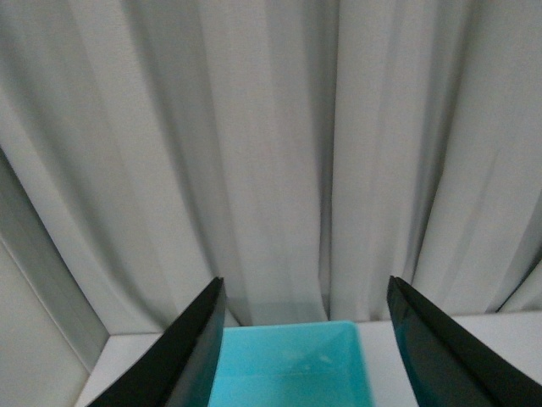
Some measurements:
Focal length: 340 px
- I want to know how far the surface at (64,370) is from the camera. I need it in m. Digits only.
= 0.481
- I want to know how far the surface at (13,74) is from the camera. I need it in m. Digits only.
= 0.325
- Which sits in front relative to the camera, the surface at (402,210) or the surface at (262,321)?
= surface at (402,210)
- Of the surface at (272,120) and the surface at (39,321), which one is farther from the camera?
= surface at (39,321)
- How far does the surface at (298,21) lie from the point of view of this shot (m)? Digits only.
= 0.292
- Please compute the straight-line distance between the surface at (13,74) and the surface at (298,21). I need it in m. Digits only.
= 0.277
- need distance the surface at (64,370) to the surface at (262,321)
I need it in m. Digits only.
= 0.294
